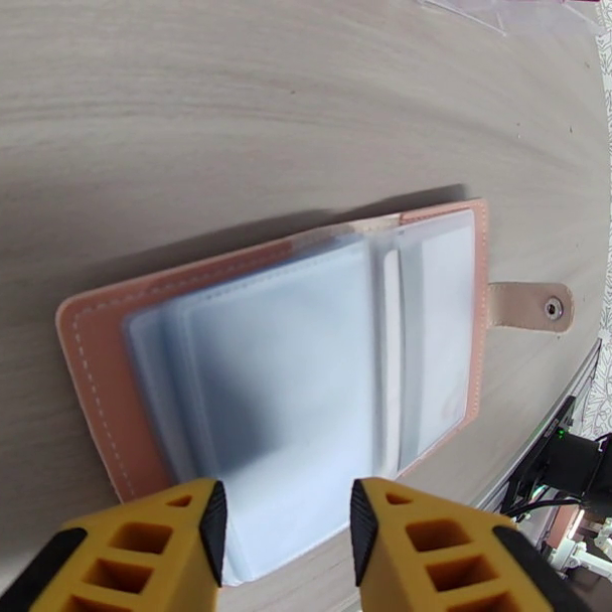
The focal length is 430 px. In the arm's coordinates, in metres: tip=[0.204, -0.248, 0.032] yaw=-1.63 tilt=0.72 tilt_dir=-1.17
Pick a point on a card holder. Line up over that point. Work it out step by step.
Card holder: pixel (91, 383)
Going straight down, the gripper lands at: (250, 481)
Gap right in the picture ~ -0.034 m
Gap up in the picture ~ 0.032 m
Picture right, in the arm's axes = (cos(yaw), sin(yaw)) = (cos(-1.63), sin(-1.63)) = (-0.059, -0.998)
Picture up, in the arm's axes = (-sin(yaw), cos(yaw)) = (0.998, -0.059)
Move = gap right * picture right + gap up * picture up = -0.034 * (-0.059, -0.998) + 0.032 * (0.998, -0.059) = (0.034, 0.032) m
Goal = tip + move = (0.204, -0.248) + (0.034, 0.032) = (0.238, -0.216) m
Distance to move = sqrt(0.034**2 + 0.032**2) = 0.047 m
Lined up to begin with (within 0.02 m)? 0.047 >= 0.02, so no
